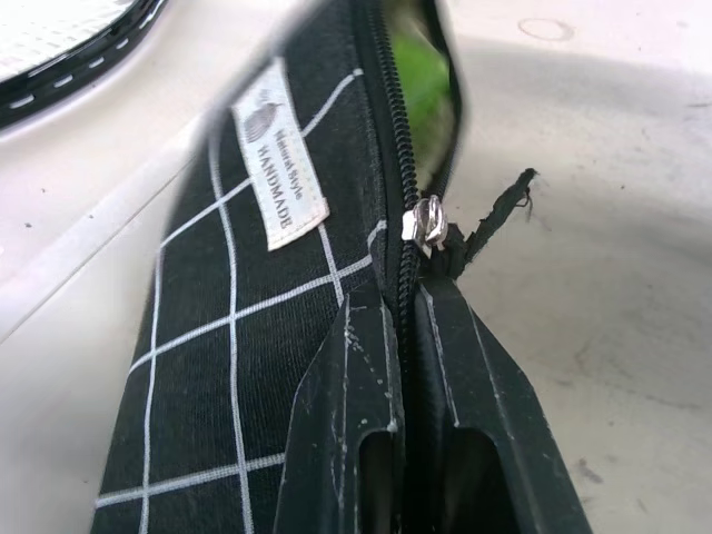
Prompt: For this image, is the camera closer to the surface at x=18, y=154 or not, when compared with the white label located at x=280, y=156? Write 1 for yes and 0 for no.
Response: 0

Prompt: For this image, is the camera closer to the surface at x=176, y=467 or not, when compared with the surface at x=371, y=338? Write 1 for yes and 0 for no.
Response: 0

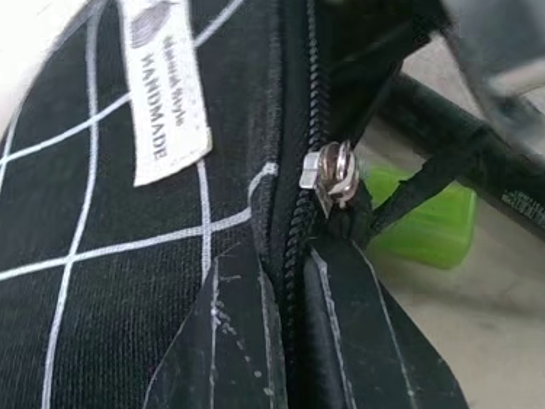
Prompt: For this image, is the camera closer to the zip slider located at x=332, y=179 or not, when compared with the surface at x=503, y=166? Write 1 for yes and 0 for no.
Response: 1

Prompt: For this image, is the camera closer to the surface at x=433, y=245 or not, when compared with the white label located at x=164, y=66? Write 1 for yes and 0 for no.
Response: 0

